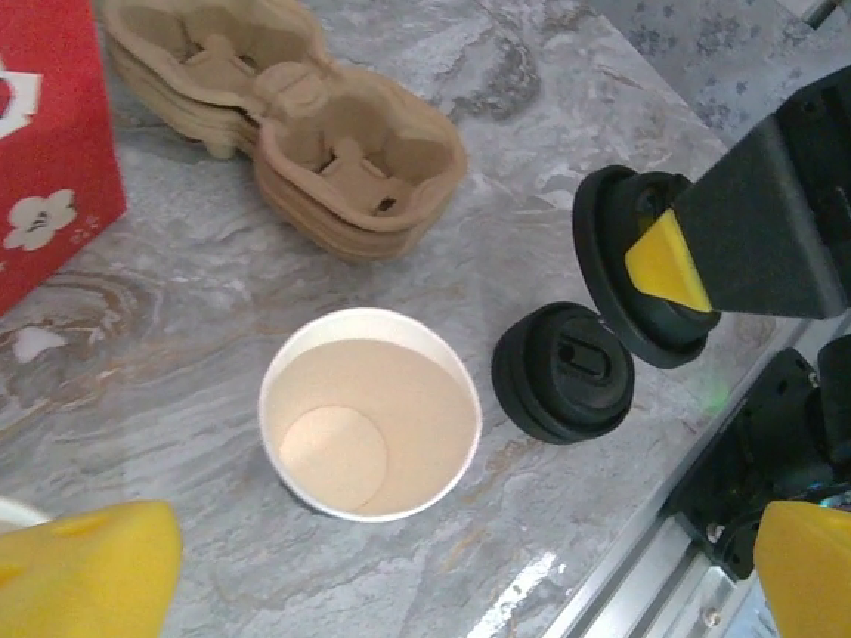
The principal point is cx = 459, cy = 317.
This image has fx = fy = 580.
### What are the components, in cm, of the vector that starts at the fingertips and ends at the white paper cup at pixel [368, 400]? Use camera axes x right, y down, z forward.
(-5.1, 1.1, 22.8)

